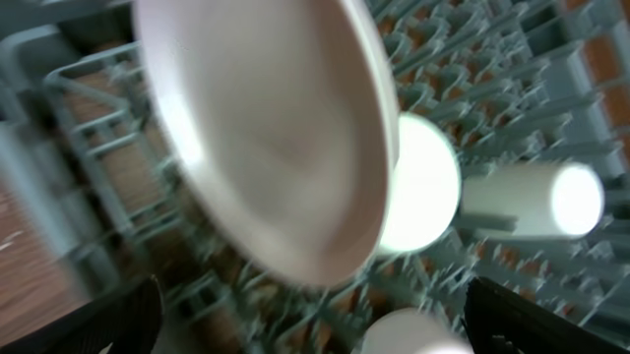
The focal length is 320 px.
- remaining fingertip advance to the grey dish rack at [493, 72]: 30.3 cm
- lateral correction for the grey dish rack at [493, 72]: Right by 20.2 cm
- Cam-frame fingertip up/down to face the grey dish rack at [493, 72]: Up
